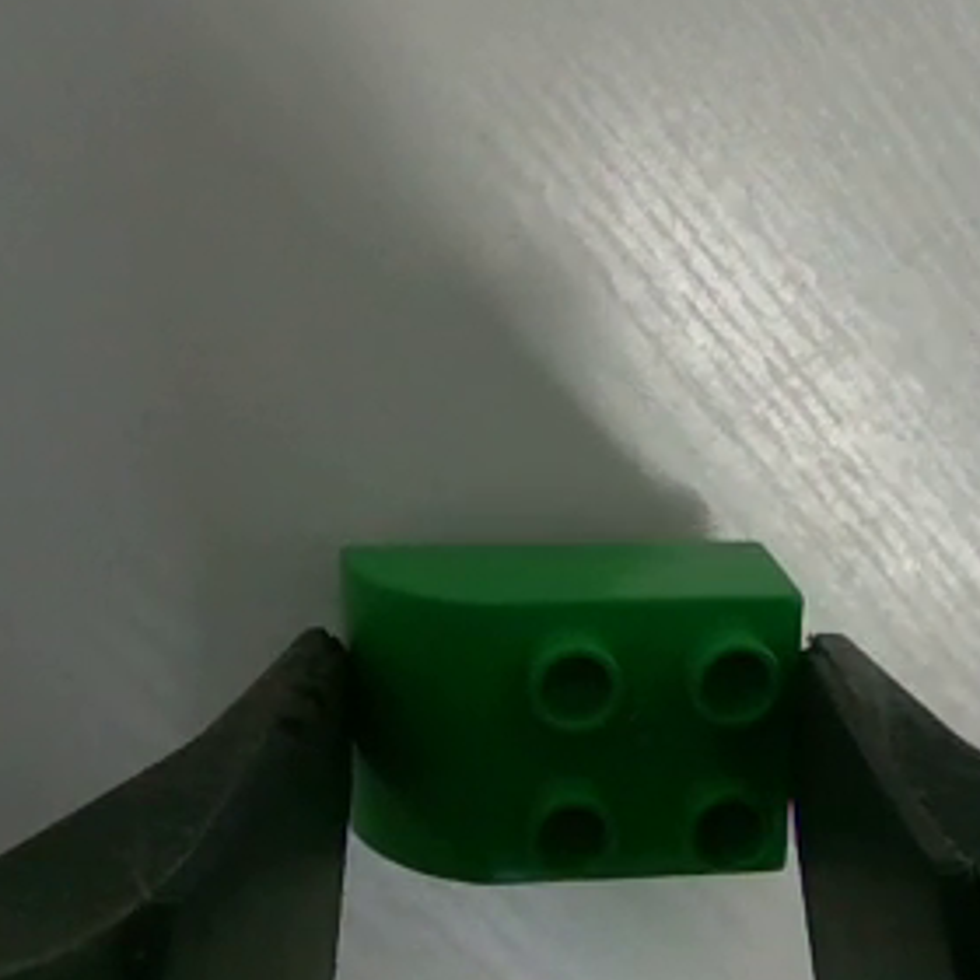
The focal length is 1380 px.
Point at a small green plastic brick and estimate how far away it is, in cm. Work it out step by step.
Location: (572, 705)
Edges: (571, 548), (575, 877)
Span in pixels = sqrt((575 - 571)^2 + (877 - 548)^2) = 329 px
True span: about 3.4 cm
Depth = focal length * true span / span in pixels = 1380 * 3.4 / 329 = 14.3 cm
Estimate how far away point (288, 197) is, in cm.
15.0
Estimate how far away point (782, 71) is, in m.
0.155
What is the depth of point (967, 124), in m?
0.160
